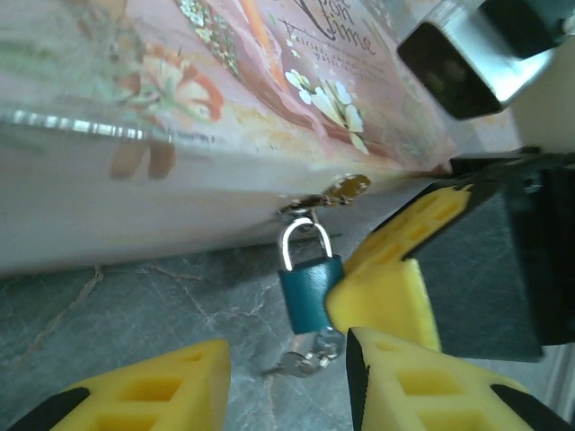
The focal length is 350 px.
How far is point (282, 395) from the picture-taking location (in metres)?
0.169

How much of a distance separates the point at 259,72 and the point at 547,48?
86 millimetres

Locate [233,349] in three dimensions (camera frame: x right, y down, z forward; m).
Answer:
(-0.023, 0.061, 0.162)

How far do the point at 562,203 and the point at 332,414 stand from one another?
0.473ft

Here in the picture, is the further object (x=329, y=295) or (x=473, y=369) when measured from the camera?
(x=329, y=295)

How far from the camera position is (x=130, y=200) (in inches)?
3.29

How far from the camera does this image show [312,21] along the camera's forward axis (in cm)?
14.0

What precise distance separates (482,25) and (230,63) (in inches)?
3.21

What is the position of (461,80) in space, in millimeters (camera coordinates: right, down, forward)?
(63, -48, 125)

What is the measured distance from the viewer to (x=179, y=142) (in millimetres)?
68

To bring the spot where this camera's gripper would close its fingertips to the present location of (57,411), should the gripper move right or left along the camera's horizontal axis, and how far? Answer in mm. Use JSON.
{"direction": "left", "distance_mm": 39}

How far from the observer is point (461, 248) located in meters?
0.109

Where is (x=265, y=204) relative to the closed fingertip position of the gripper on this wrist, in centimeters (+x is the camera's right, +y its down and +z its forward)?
(-0.7, -3.9, 2.4)

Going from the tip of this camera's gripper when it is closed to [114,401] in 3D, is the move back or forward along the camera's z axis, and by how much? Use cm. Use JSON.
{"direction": "back", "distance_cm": 3.2}

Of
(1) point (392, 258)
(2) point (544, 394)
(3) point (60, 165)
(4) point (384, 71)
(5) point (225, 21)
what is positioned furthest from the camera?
(2) point (544, 394)

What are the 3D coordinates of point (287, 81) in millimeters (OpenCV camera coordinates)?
(1, -41, 107)

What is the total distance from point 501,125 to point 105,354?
0.717 m

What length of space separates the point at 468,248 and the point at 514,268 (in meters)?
0.016

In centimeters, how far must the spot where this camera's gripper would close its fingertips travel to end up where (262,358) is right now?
8.4

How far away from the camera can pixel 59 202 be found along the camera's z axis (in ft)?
0.238

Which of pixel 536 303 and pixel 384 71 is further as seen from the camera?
pixel 384 71

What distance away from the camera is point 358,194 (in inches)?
5.59

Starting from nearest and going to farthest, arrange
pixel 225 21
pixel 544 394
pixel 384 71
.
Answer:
pixel 225 21 < pixel 384 71 < pixel 544 394

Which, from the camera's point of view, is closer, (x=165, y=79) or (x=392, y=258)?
(x=165, y=79)

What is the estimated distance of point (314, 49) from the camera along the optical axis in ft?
0.424

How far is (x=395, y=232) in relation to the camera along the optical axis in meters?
0.137

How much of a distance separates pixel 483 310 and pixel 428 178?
0.065m
